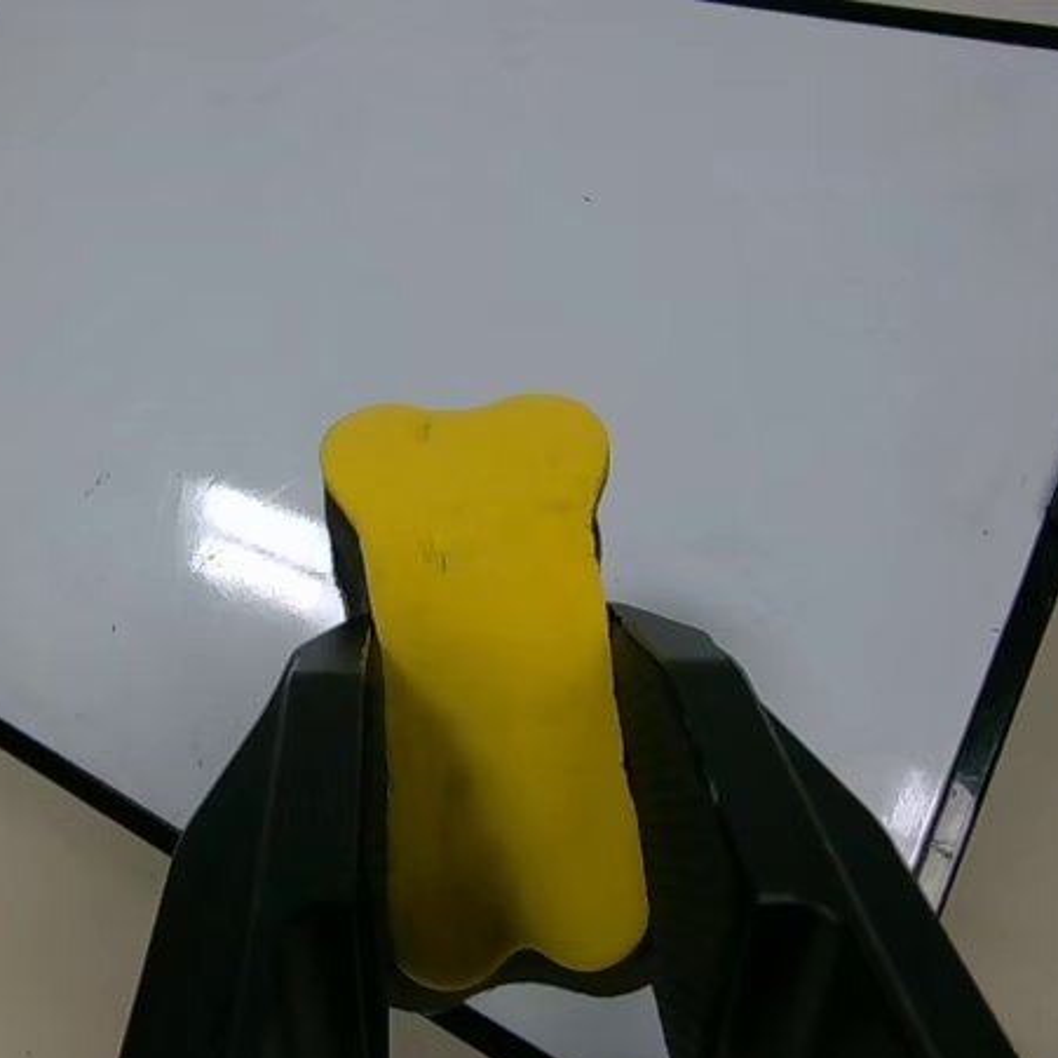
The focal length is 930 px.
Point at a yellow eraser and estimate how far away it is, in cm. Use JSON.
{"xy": [514, 850], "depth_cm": 8.9}
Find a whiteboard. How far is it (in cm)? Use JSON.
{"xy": [826, 259], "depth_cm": 14.7}
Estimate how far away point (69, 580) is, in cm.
15.8
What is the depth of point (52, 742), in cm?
14.9
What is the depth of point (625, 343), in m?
0.152
